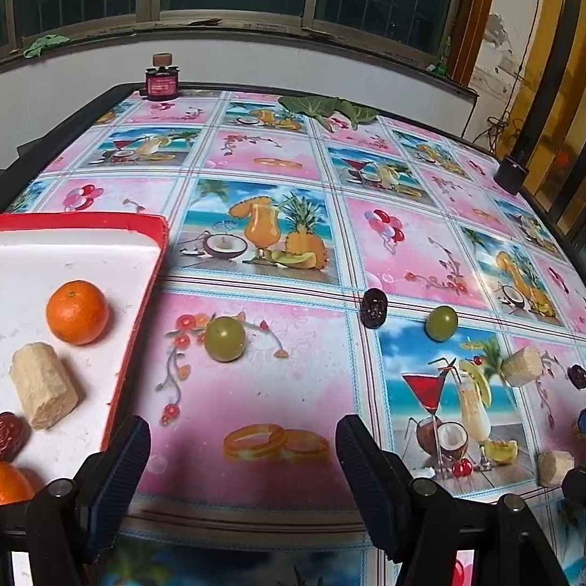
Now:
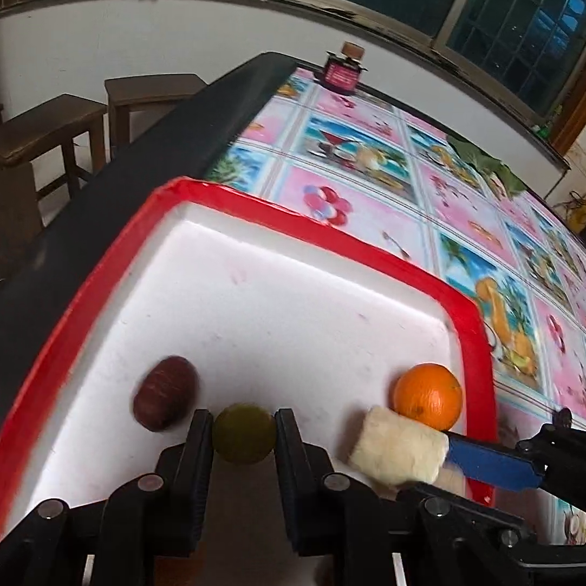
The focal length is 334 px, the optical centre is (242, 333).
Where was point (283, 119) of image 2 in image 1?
[84, 145]
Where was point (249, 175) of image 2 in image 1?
[32, 199]
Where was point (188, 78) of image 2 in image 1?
hidden
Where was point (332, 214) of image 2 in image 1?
[82, 203]
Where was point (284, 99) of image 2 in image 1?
[98, 126]
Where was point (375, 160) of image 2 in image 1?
[156, 145]
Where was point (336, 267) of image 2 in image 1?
[54, 238]
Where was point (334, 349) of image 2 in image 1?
[37, 291]
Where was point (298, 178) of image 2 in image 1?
[68, 187]
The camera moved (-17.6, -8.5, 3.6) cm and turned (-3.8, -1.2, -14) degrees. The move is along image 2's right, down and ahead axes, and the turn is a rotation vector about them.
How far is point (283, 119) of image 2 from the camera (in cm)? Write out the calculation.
Match in image 1: (84, 145)
Lens distortion: too large to triangulate
Depth ~ 30.2 cm
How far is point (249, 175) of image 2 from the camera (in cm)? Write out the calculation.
Match in image 1: (32, 199)
Lens distortion: too large to triangulate
Depth ~ 23.3 cm
